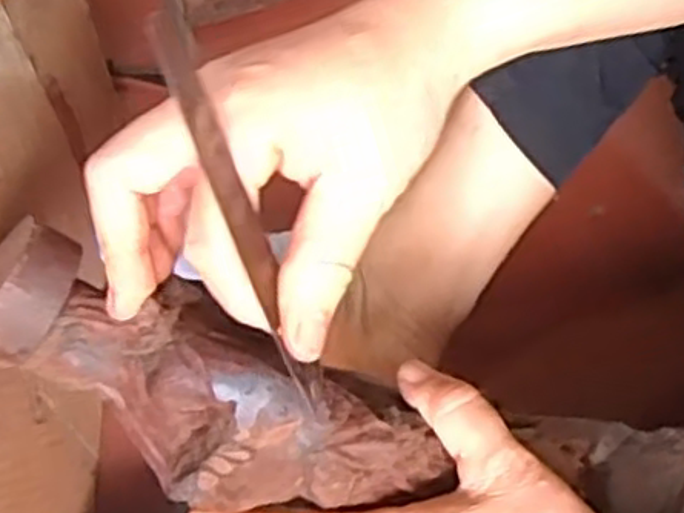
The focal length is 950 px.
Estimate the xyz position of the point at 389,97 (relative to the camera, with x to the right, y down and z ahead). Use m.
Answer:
(0.015, -0.049, 0.291)

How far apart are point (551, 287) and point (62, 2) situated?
34.0cm

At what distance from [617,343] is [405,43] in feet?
1.170

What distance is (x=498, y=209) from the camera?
50.8 cm

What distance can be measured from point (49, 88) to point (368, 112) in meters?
0.230

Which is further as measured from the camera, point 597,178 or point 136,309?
point 597,178

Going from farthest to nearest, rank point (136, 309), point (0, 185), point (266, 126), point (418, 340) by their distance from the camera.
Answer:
point (418, 340) → point (0, 185) → point (136, 309) → point (266, 126)

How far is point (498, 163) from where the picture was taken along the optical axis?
49.8 cm

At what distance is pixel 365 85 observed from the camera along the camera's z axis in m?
0.287

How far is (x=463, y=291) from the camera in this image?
516 millimetres

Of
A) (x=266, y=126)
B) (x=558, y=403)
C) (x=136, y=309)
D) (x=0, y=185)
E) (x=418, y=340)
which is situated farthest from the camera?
(x=558, y=403)

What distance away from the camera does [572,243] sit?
0.616 metres

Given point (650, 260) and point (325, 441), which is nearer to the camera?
point (325, 441)

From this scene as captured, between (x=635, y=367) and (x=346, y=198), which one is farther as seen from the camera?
(x=635, y=367)

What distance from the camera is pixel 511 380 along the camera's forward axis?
0.577m

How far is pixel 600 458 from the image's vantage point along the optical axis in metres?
0.409

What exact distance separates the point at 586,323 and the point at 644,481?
22.0 centimetres

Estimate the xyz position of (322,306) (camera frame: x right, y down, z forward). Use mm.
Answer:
(-6, 15, 294)

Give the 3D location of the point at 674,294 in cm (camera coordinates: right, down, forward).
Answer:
(20.7, 2.3, 60.6)

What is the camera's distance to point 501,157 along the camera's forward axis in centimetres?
49.8

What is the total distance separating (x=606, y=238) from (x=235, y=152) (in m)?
0.393

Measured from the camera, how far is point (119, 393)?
0.328 metres
